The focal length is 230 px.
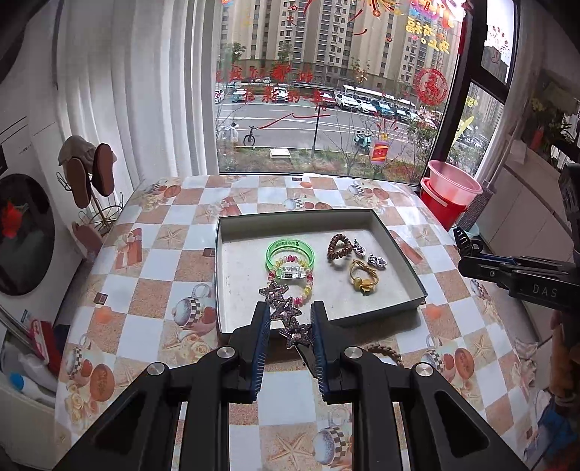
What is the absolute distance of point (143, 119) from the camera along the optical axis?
0.784m

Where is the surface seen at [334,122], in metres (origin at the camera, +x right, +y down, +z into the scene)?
(0.242, -0.628, 1.159)

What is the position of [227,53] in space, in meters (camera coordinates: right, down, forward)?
(-0.300, -0.896, 0.847)

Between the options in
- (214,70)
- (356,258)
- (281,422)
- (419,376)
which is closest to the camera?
(419,376)

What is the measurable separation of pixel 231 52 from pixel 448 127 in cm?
131.0

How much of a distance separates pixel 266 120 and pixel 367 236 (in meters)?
0.975

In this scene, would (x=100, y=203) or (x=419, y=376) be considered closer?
(x=419, y=376)

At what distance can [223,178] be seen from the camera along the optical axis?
1.790 ft

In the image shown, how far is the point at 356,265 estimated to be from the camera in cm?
36.5

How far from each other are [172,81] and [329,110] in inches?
31.57

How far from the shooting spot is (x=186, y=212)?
0.436 m

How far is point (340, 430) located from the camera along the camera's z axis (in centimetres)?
18.4

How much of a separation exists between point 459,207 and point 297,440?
4.630ft

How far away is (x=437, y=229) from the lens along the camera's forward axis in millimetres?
452

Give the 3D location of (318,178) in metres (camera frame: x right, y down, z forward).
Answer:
(0.074, -0.148, 0.583)

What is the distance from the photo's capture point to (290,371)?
23.8 cm

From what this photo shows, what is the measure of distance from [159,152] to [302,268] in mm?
954

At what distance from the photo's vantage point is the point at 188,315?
27.8cm

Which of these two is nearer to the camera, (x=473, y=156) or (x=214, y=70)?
(x=214, y=70)

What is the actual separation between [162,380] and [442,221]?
149.4 centimetres

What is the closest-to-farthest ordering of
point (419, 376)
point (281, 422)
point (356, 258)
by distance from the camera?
point (419, 376) < point (281, 422) < point (356, 258)

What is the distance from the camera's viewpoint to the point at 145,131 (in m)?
0.822

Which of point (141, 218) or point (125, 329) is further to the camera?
point (141, 218)
